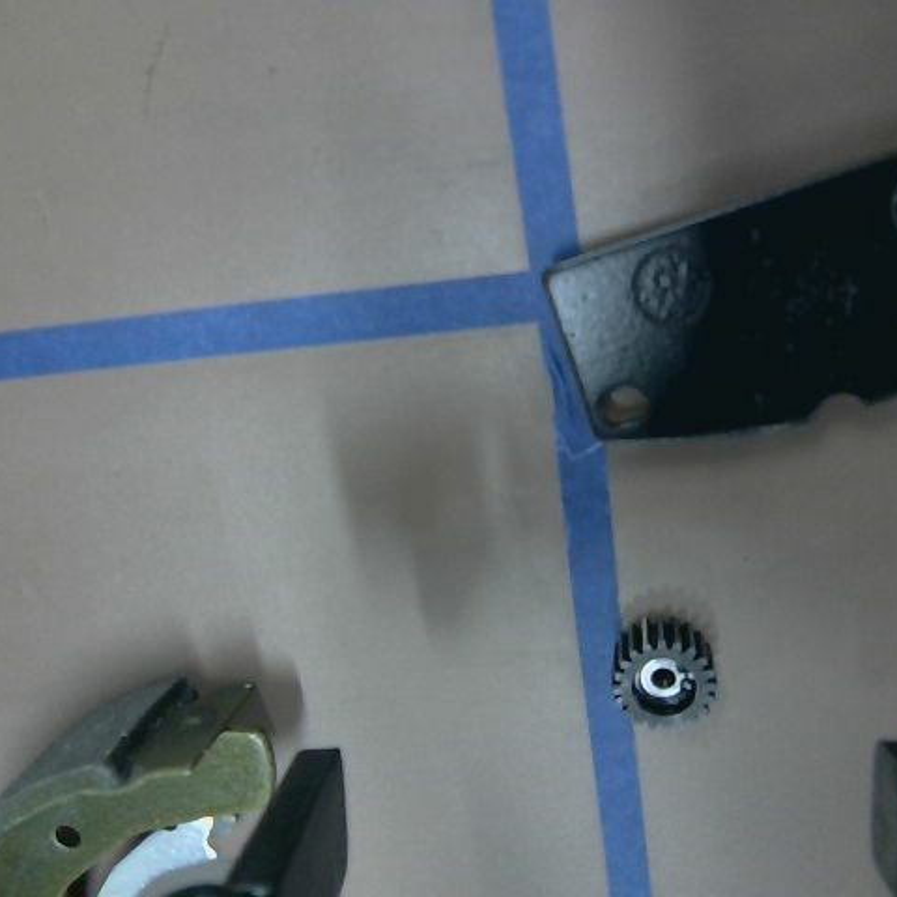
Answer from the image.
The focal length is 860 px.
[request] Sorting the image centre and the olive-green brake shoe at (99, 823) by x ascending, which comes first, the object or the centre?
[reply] the object
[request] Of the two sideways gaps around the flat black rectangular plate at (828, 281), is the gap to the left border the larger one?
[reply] yes
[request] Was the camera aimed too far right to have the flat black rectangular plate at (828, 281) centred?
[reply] no
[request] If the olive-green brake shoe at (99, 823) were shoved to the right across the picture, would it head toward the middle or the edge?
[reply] the middle
